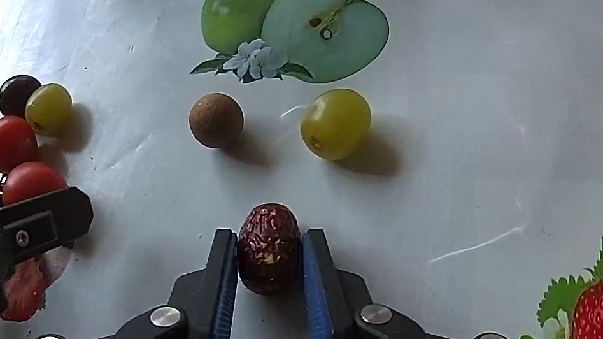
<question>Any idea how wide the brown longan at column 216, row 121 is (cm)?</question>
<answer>2.1 cm</answer>
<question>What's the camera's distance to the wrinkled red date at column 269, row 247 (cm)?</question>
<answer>11.4 cm</answer>
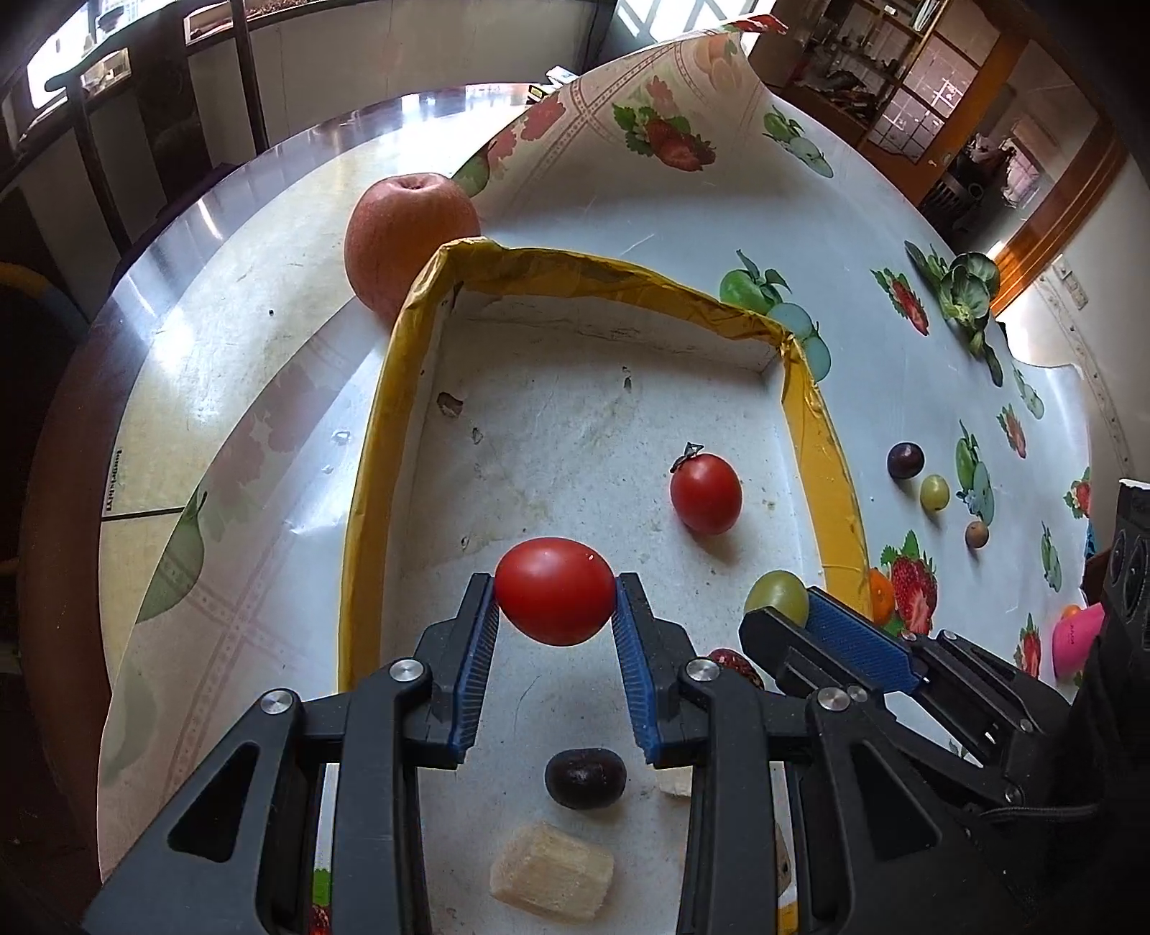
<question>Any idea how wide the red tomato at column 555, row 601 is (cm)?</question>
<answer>3.1 cm</answer>
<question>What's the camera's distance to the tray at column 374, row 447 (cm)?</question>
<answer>12.1 cm</answer>
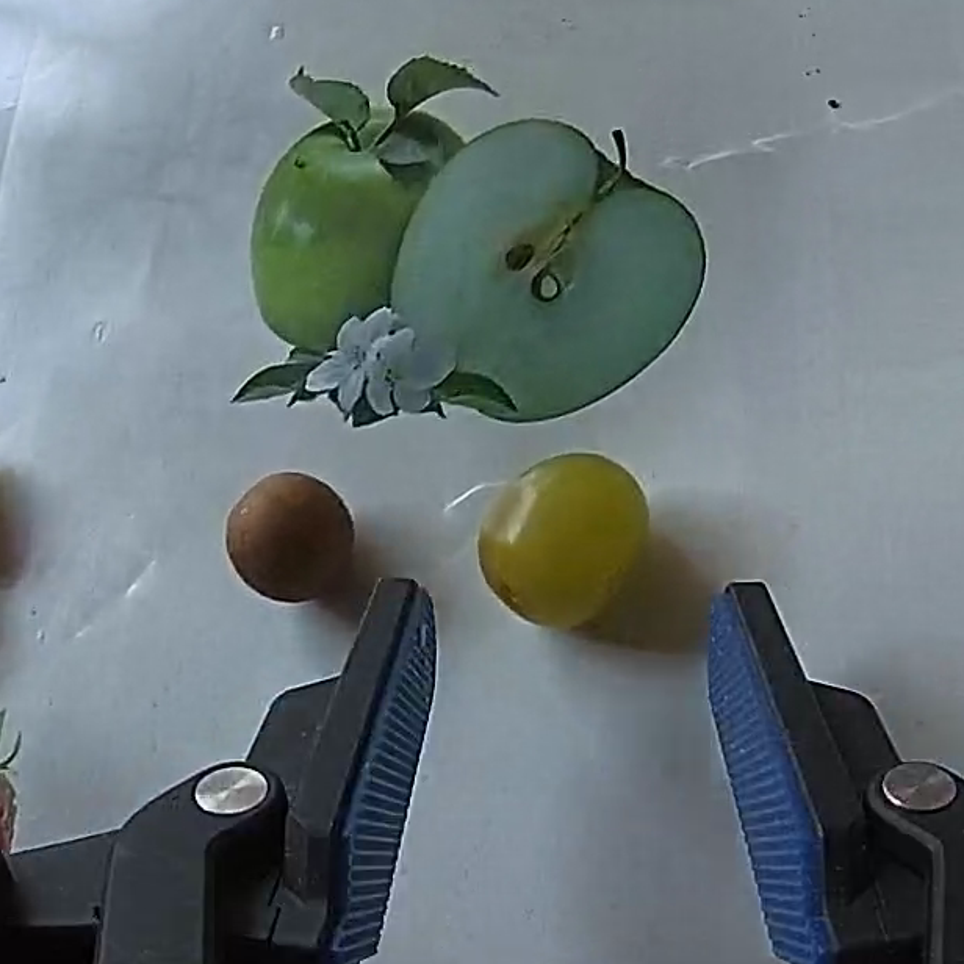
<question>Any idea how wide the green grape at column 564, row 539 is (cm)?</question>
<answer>2.3 cm</answer>
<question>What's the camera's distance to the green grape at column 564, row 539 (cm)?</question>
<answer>13.6 cm</answer>
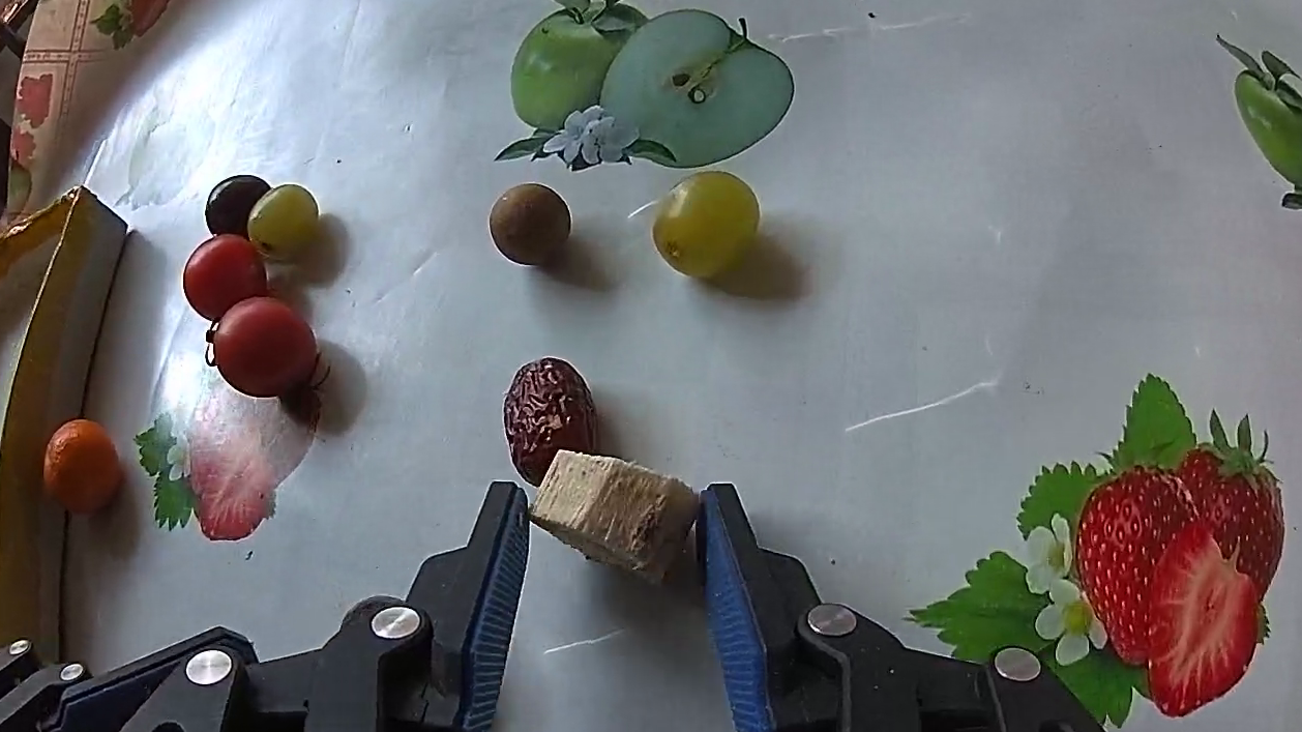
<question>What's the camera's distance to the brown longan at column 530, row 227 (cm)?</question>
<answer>16.0 cm</answer>
